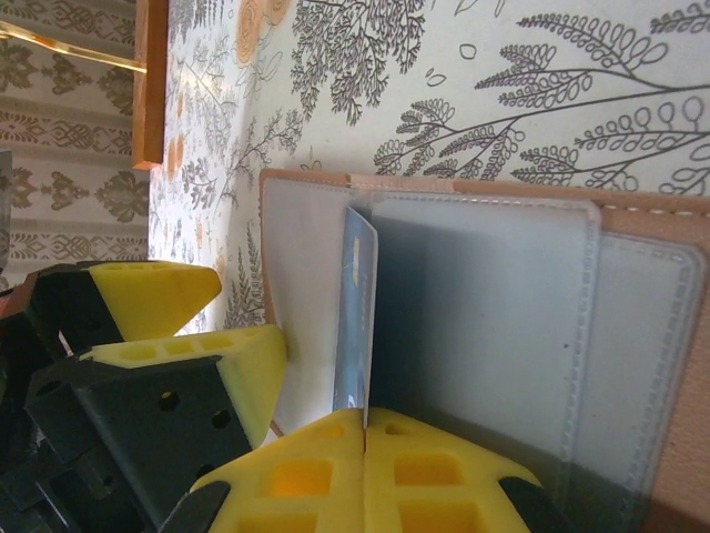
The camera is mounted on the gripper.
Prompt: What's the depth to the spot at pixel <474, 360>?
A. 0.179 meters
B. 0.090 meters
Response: B

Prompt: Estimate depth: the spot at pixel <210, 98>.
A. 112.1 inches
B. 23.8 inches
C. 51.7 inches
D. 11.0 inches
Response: D

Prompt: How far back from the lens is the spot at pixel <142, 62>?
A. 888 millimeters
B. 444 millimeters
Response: B

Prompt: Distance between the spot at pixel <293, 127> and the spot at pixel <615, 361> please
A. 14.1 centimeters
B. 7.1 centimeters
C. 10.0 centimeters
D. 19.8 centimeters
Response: A

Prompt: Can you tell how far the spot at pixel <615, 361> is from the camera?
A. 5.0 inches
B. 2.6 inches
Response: B

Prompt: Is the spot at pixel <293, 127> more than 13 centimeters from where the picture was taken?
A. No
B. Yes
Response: B

